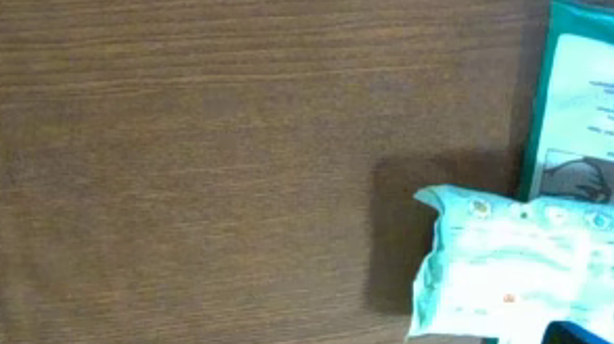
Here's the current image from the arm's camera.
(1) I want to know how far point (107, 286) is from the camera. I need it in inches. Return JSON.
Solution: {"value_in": 14}
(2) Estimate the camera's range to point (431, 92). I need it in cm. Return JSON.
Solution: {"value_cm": 38}
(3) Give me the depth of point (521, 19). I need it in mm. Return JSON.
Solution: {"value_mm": 394}
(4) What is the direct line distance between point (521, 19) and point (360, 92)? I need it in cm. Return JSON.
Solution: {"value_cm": 10}
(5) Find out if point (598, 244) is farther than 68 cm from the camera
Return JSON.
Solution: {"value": false}
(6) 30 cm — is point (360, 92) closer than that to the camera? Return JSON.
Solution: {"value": false}
